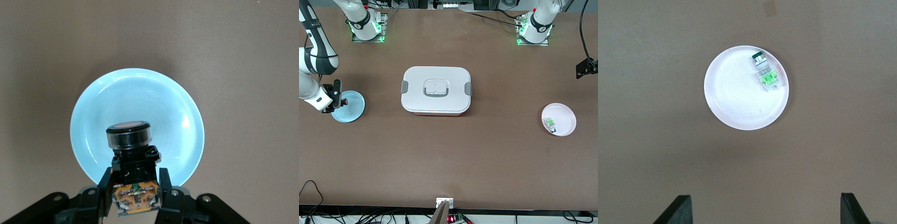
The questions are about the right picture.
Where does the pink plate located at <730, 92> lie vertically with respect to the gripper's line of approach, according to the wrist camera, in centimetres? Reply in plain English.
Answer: I'd say 5.4 cm up.
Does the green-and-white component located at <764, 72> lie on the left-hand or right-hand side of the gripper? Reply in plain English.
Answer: Left, that's it.
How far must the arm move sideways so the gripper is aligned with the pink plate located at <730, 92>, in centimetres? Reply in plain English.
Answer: Close to 11.0 cm to the left.
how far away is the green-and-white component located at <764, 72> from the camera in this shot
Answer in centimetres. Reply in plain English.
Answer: The depth is 52.5 cm.
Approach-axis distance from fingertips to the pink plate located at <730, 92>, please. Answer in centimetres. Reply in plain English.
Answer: I'd say 40.3 cm.
